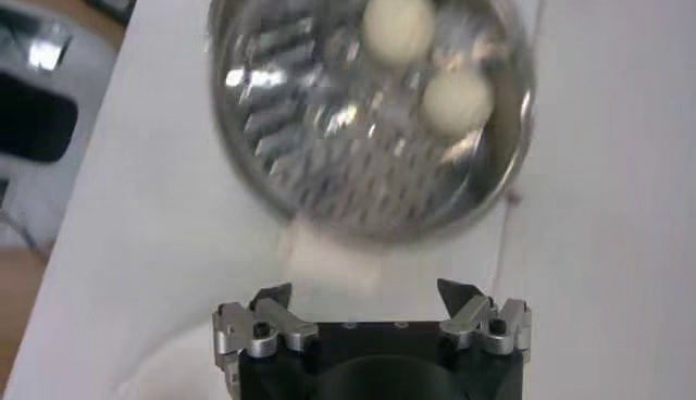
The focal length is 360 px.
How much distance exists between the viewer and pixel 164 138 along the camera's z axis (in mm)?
448

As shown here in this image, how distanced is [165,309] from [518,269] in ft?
1.683

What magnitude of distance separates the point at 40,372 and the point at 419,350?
0.461 m

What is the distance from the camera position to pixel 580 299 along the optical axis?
59.7 centimetres

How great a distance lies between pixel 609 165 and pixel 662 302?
10.50 inches

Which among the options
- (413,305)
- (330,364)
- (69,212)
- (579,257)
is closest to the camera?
(330,364)

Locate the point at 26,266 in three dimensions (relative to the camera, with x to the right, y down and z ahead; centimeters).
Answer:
(-76.7, 14.2, 83.9)

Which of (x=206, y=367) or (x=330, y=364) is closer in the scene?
(x=330, y=364)

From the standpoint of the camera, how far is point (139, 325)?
0.422 m

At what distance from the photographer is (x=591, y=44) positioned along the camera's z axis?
2.135ft

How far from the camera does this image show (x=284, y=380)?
0.133 m

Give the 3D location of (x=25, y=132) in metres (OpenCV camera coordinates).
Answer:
(-0.654, -0.150, 0.713)

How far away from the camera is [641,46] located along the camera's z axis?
0.679 m

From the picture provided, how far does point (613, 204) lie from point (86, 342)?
824mm

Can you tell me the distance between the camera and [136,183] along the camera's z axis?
17.10 inches

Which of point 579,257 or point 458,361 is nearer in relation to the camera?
point 458,361

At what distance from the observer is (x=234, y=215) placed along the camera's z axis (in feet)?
1.521

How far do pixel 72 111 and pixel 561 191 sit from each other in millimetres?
959

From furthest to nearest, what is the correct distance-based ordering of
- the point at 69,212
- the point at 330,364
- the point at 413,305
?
the point at 413,305 → the point at 69,212 → the point at 330,364

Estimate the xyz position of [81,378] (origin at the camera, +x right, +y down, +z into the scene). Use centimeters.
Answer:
(-30.5, 19.5, 40.1)

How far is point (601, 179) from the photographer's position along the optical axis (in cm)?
63.7

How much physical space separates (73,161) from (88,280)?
0.536 m

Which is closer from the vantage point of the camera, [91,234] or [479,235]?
[91,234]
